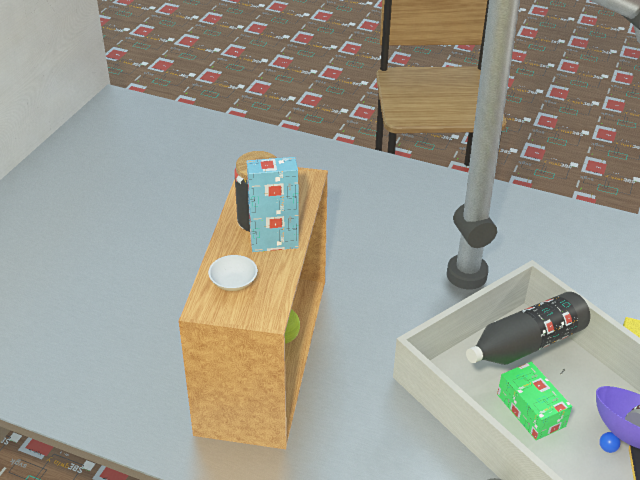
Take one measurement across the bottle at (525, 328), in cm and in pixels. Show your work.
Real span ≈ 8.6 cm
Edge pixels: (519, 311), (535, 351)
Span in pixels = sqrt((535 - 519)^2 + (351 - 311)^2) = 43 px
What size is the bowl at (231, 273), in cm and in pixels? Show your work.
Real span ≈ 8.6 cm
Edge pixels: (209, 273), (256, 273)
Span in pixels = 256 - 209 = 47 px
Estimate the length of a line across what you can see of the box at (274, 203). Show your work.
Real span ≈ 8.8 cm
Edge pixels: (249, 205), (297, 203)
Span in pixels = sqrt((297 - 249)^2 + (205 - 203)^2) = 48 px
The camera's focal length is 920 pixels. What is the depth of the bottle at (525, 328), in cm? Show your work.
Depth = focal length * real span / span in pixels = 920 * 8.6 / 43 = 184.0 cm
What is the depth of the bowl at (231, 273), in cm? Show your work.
Depth = focal length * real span / span in pixels = 920 * 8.6 / 47 = 168.3 cm
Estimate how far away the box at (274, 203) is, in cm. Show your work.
Depth = focal length * real span / span in pixels = 920 * 8.8 / 48 = 168.7 cm
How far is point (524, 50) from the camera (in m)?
4.63
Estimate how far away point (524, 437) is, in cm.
184.1
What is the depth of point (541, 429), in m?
1.82
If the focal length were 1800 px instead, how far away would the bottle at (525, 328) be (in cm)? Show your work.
Depth = focal length * real span / span in pixels = 1800 * 8.6 / 43 = 360.0 cm
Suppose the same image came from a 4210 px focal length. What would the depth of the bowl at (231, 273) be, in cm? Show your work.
Depth = focal length * real span / span in pixels = 4210 * 8.6 / 47 = 770.3 cm
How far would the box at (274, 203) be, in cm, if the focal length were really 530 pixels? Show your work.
Depth = focal length * real span / span in pixels = 530 * 8.8 / 48 = 97.2 cm
